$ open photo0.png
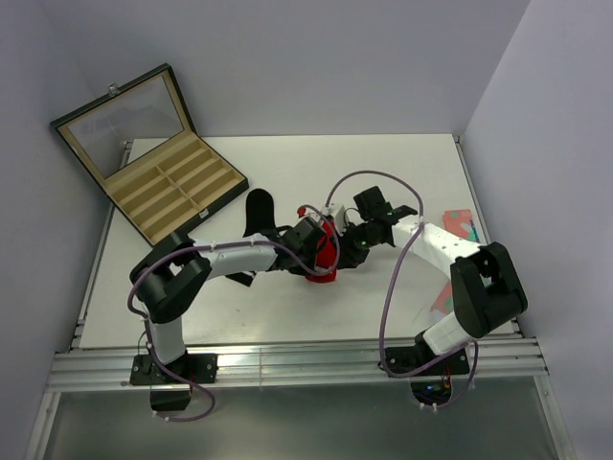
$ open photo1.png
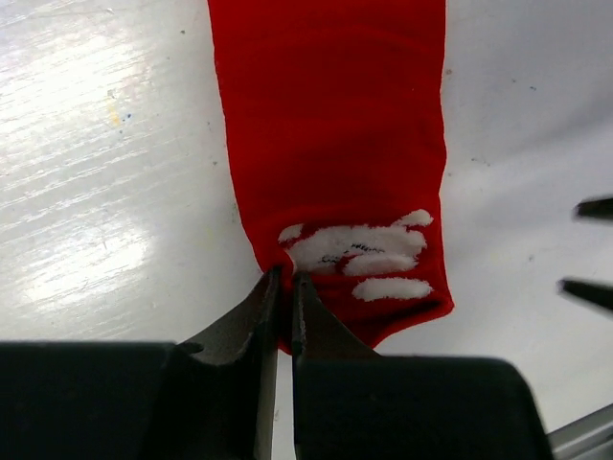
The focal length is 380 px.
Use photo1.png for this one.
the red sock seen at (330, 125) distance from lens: 0.130 m
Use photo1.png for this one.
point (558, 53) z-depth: 0.148 m
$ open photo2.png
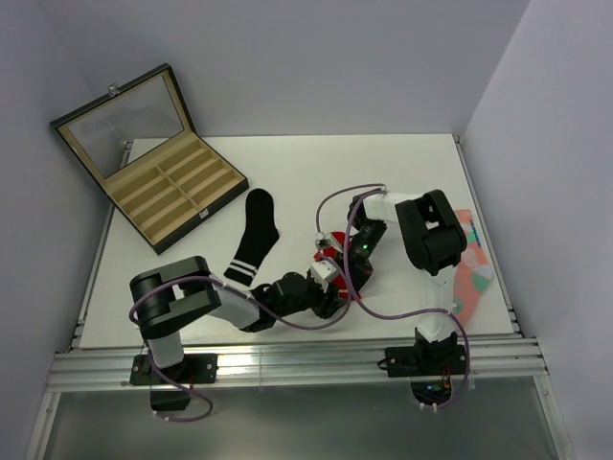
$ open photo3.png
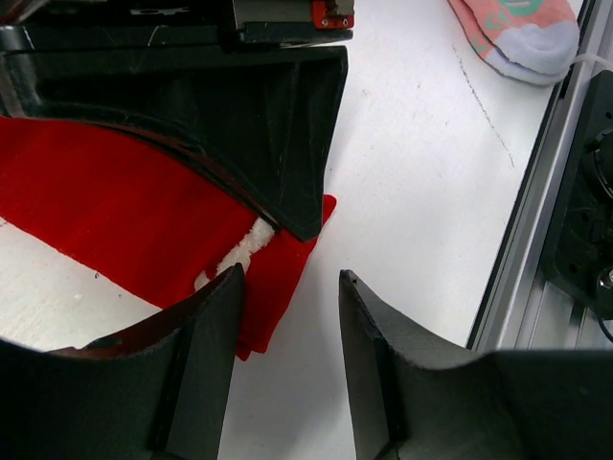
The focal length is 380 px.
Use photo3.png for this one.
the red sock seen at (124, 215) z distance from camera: 0.166 m
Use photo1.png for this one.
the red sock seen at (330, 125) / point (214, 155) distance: 0.042 m
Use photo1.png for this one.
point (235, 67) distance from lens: 0.121 m
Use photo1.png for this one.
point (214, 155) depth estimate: 0.133 m
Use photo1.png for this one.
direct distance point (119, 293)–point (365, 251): 0.096 m
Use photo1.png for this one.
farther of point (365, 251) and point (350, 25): point (365, 251)
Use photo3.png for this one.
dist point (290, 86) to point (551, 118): 0.244 m
